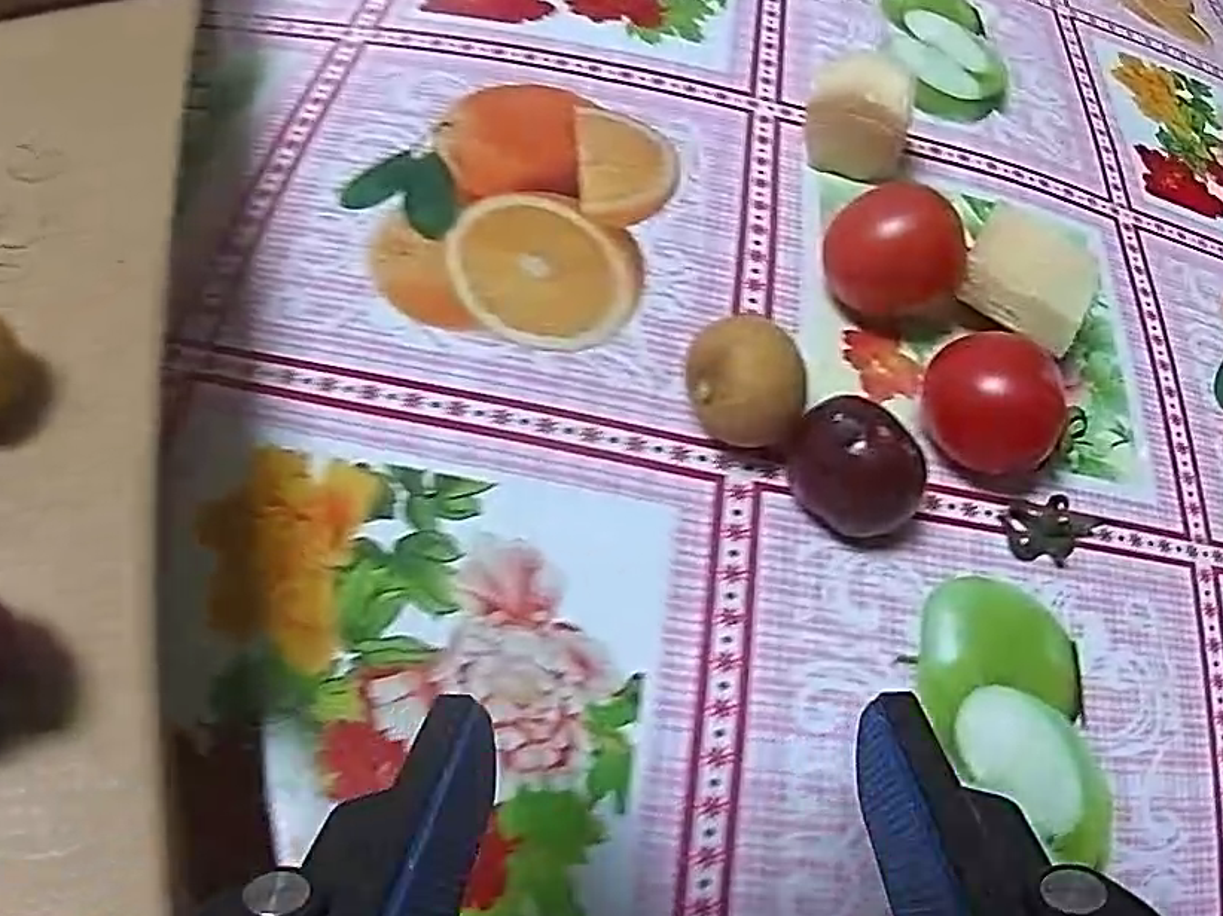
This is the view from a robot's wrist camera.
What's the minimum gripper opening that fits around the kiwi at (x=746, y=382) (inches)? Around 0.9 in, I'd say.
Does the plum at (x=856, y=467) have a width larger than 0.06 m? no
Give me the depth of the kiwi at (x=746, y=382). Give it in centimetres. Its depth is about 17.8 cm.
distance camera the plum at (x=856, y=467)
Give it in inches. The plum at (x=856, y=467) sits about 6.9 in away.
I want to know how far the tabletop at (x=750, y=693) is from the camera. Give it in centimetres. 17.0 cm, roughly.
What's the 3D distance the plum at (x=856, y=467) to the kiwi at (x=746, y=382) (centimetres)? roughly 2.7 cm
